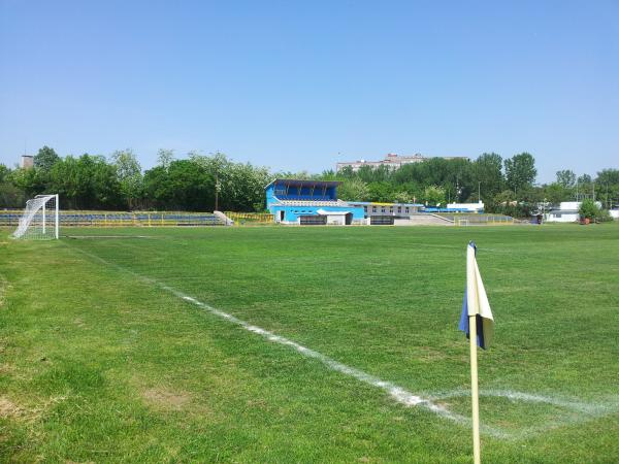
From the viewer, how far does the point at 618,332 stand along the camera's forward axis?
8.17m

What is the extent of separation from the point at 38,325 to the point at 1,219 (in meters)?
62.0

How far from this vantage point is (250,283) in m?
13.9

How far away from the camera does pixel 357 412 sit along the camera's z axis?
4824 mm

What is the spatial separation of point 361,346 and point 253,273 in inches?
355

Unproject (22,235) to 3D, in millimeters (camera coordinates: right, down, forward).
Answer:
(-19647, 247, 35094)

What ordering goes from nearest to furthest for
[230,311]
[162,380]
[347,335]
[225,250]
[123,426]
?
[123,426], [162,380], [347,335], [230,311], [225,250]

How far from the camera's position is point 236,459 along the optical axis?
392 centimetres

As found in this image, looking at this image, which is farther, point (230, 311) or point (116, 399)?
point (230, 311)

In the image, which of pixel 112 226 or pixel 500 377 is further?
pixel 112 226

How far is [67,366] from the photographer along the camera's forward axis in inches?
242

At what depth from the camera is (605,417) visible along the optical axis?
4762 millimetres

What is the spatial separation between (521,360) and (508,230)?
55.9 m

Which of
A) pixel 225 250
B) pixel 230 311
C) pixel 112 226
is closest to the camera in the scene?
pixel 230 311

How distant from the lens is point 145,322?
29.1 ft

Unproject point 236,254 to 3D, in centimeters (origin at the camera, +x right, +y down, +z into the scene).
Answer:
(-323, 99, 2280)

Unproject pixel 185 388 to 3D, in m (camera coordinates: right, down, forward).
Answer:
(-1.33, 1.67, 5.47)

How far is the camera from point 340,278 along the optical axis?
48.2 ft

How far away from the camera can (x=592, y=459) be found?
3.94 metres

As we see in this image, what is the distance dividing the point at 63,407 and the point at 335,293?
25.8 ft

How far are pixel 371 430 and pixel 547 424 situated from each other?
160 centimetres

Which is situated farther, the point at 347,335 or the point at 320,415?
the point at 347,335

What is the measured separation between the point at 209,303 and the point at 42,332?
3.54m
